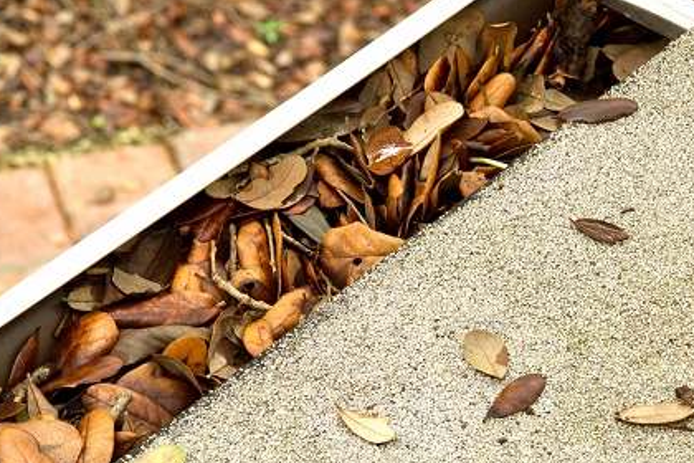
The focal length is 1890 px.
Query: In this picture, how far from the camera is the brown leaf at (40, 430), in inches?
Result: About 46.5 inches from the camera.
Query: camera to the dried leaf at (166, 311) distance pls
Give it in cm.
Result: I'd estimate 124.4 centimeters.
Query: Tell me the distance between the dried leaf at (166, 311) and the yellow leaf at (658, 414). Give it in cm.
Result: 31.9 centimeters
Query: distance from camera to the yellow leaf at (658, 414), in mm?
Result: That's 1148 millimeters.
